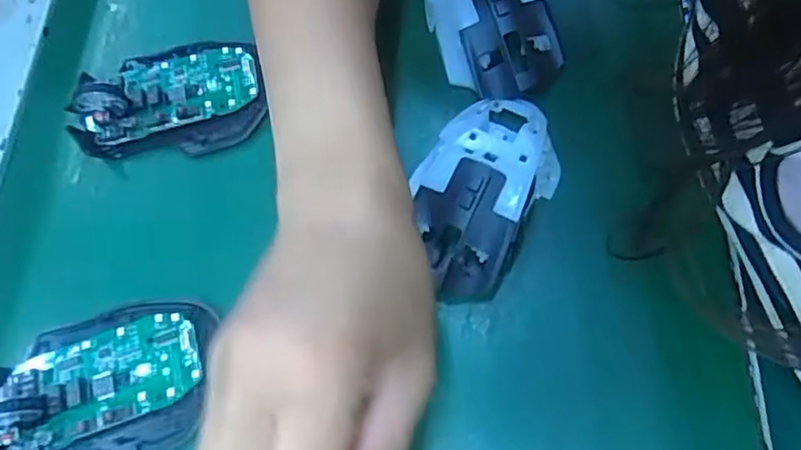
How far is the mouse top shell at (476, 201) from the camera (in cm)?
33.1
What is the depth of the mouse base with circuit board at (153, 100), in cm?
36.8
